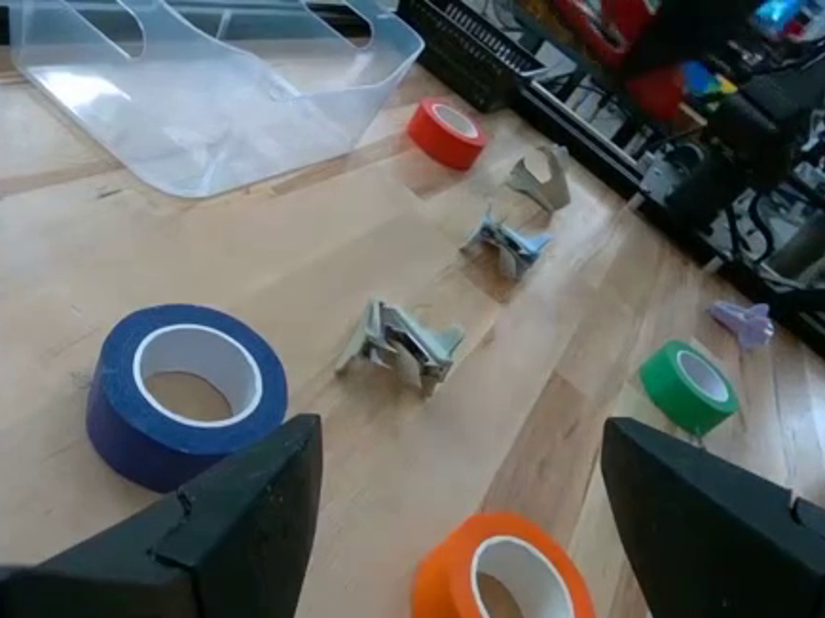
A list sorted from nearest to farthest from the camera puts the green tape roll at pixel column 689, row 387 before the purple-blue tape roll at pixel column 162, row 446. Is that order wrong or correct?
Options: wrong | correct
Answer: wrong
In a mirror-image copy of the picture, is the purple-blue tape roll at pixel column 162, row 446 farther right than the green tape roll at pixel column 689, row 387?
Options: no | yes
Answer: yes
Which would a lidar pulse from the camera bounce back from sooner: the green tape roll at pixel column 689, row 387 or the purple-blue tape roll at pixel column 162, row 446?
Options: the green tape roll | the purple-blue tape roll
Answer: the purple-blue tape roll
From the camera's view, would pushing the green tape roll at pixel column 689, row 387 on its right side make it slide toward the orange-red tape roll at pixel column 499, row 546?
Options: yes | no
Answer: yes
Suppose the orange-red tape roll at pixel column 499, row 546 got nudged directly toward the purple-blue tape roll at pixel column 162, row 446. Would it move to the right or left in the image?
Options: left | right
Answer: left
